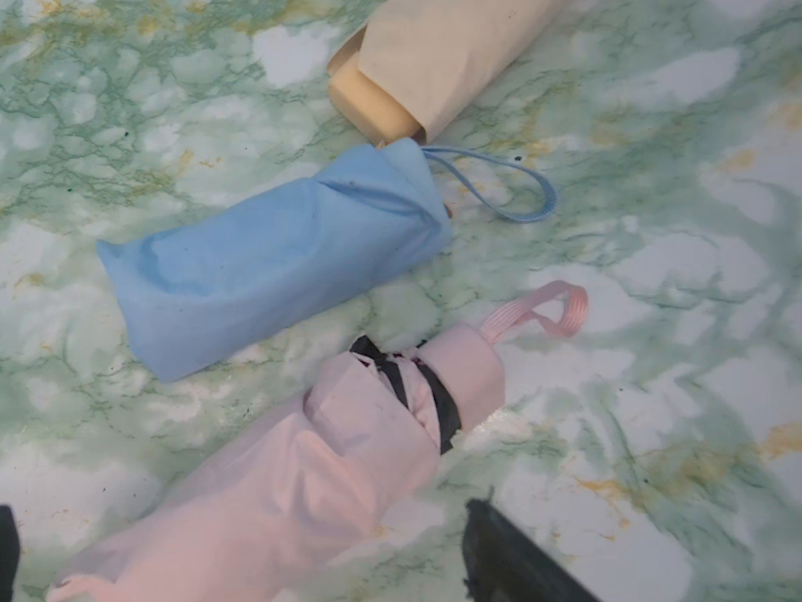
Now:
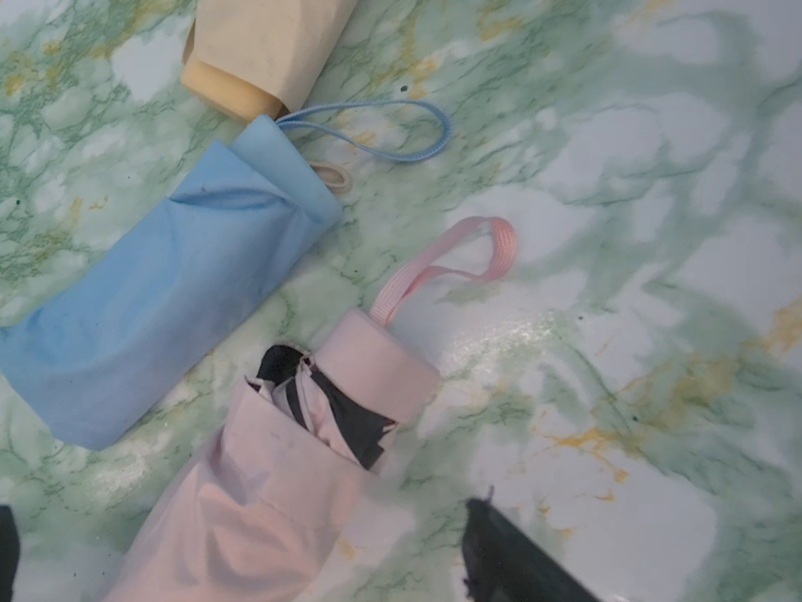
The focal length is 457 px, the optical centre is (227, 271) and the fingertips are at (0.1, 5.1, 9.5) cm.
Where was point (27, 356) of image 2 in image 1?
[138, 276]
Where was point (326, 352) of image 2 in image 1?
[433, 352]
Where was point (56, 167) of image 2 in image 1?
[173, 115]
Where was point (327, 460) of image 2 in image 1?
[419, 438]
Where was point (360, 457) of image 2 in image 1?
[441, 446]
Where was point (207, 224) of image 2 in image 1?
[351, 214]
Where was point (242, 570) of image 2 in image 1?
[316, 513]
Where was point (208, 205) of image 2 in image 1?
[354, 198]
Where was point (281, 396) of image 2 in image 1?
[383, 377]
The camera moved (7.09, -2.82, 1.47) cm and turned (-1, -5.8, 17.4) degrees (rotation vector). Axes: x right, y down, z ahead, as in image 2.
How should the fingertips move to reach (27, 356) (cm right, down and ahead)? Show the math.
Match in image 1: (138, 276)
Lens distortion: small
Corrected for the turn = (138, 276) rotated by (1, 5.8, -17.4) degrees = (189, 287)
Disparity in x = 189 - 27 = 162 px
Pixels from centre = 189 - 227 = -38 px
Depth = (focal length * move right - pixels from centre * move ahead) / disparity = (457 * 7.09 - (-38) * 1.47) / 162 = (3240.13 - (-55.86)) / 162 = 3295.99 / 162 = 20.3 cm
Right of the camera ~ -9.0 cm
Down from the camera ~ 3.6 cm
From the fingertips = (right, down, depth) - fingertips = (-9.0, 3.6, 20.3) - (0.1, 5.1, 9.5) = (-9.1, -1.5, 10.8) cm
Between the fingers? no
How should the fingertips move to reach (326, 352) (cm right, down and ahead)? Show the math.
Match in image 1: (433, 352)
Lens distortion: small
Corrected for the turn = (433, 352) rotated by (1, 5.8, -17.4) degrees = (505, 272)
Disparity in x = 505 - 326 = 179 px
Pixels from centre = 505 - 227 = 278 px
Depth = (focal length * move right - pixels from centre * move ahead) / disparity = (457 * 7.09 - 278 * 1.47) / 179 = (3240.13 - 408.66) / 179 = 2831.47 / 179 = 15.8 cm
Right of the camera ~ 3.4 cm
Down from the camera ~ 2.6 cm
From the fingertips = (right, down, depth) - fingertips = (3.4, 2.6, 15.8) - (0.1, 5.1, 9.5) = (3.3, -2.5, 6.3) cm
Between the fingers? no
